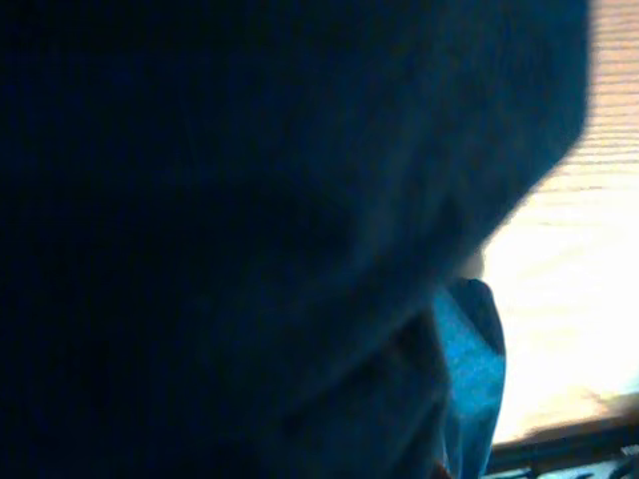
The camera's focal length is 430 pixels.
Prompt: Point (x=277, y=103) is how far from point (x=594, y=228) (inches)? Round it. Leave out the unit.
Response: 9

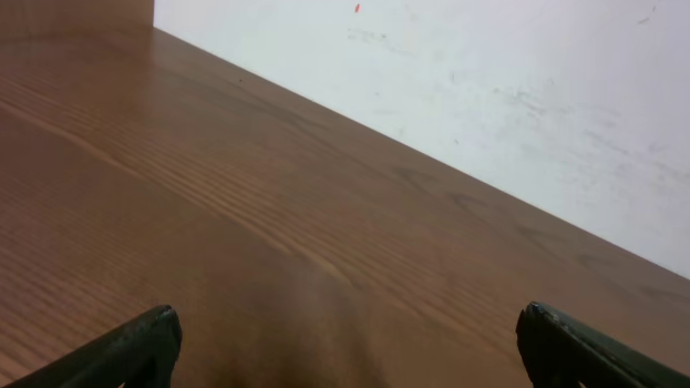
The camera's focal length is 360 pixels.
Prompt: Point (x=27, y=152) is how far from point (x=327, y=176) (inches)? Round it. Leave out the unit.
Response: 12

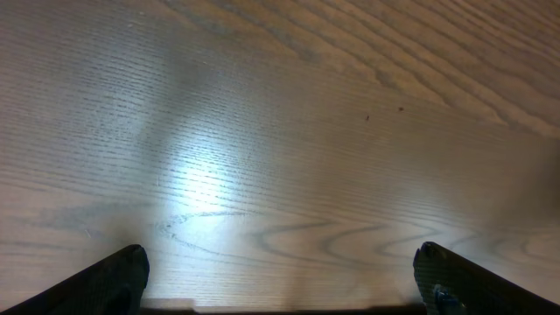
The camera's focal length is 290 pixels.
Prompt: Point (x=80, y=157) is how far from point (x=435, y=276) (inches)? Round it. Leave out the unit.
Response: 11

